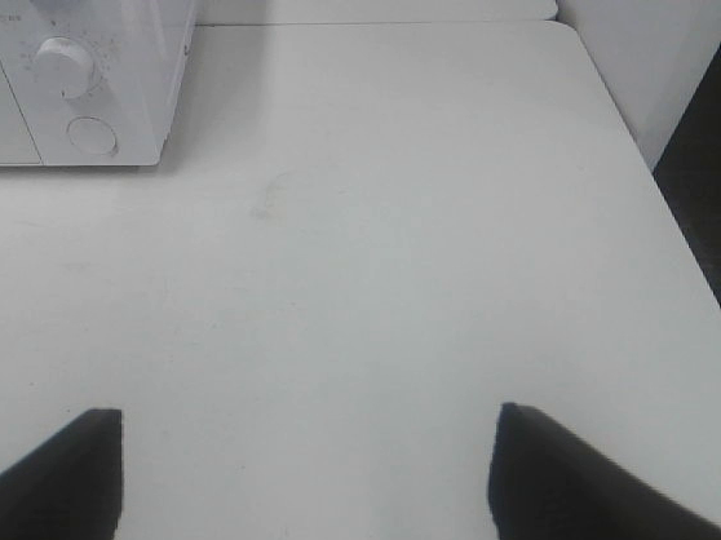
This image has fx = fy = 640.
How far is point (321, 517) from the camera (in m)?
0.35
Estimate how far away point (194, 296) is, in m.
0.45
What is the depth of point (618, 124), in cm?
57.4
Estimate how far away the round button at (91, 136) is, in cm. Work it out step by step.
Actual size ≈ 3.5 cm
Edge pixels: (69, 136), (115, 136)
Size in the image = 115 − 69 = 46 px
Distance from the camera = focal length × actual size / size in the image = 640 × 3.5 / 46 = 48.7 cm
